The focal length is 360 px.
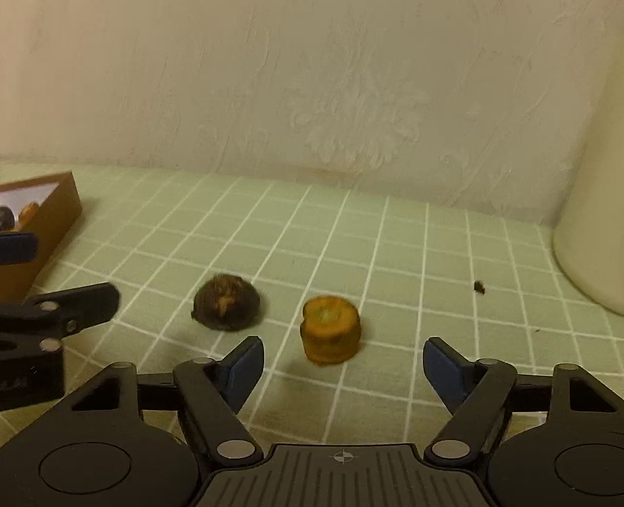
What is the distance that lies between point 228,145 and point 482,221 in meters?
0.280

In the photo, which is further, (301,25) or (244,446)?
(301,25)

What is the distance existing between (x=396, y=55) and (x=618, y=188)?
21.9cm

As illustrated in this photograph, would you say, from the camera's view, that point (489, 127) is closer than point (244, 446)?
No

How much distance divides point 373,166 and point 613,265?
244 millimetres

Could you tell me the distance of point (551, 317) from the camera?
0.218 m

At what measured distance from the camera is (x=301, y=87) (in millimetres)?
333

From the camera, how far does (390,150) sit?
346mm

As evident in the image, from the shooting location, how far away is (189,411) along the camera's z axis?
0.072m

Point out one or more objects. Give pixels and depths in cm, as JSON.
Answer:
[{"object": "dark brown fruit", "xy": [226, 303], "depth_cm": 20.7}, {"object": "box", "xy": [40, 221], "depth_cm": 25.7}, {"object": "orange fruit chunk", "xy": [330, 328], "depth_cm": 18.8}]

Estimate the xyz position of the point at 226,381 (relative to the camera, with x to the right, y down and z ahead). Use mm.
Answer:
(-25, 37, 99)

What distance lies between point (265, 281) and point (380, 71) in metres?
0.214

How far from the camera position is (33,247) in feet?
0.531

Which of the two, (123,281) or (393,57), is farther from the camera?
(393,57)

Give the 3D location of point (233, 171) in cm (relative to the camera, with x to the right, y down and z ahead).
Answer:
(-9.1, -9.4, 41.0)

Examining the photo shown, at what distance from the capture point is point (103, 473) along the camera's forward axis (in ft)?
0.150

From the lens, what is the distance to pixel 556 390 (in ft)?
0.227

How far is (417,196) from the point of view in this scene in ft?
1.195
